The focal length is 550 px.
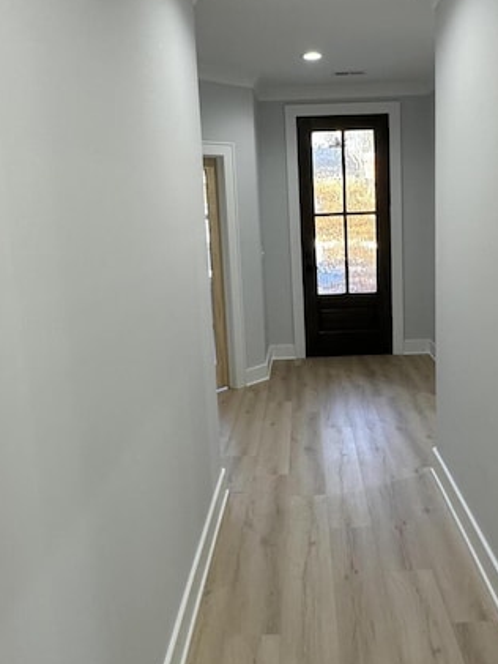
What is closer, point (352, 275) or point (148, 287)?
point (148, 287)

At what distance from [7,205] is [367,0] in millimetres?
2488

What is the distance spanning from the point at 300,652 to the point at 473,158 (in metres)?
1.89

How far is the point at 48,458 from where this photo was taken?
1082 mm

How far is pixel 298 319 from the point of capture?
5365 mm

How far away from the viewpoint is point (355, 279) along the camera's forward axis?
17.2ft

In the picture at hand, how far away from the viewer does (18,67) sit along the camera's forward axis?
0.96 meters

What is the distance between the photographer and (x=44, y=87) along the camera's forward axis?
105cm

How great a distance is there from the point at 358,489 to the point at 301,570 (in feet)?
2.38

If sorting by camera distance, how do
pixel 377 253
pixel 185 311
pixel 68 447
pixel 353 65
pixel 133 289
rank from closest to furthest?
pixel 68 447
pixel 133 289
pixel 185 311
pixel 353 65
pixel 377 253

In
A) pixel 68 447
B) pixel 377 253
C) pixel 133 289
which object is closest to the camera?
pixel 68 447

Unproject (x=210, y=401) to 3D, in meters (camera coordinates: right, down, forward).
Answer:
(-0.16, 0.30, 2.68)

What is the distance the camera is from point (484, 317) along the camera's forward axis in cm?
206

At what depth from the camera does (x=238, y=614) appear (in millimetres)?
2205

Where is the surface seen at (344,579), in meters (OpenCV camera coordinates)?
(0.40, 0.97, 2.32)

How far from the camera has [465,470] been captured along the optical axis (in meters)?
2.50

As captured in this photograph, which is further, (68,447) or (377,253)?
(377,253)

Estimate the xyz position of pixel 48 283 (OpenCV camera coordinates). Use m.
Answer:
(-0.36, -0.10, 1.07)

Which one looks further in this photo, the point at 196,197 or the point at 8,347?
the point at 196,197

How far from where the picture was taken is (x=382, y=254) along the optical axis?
16.9 feet

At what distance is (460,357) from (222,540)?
1.37 metres

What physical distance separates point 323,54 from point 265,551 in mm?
3136

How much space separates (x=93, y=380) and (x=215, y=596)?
1.39m
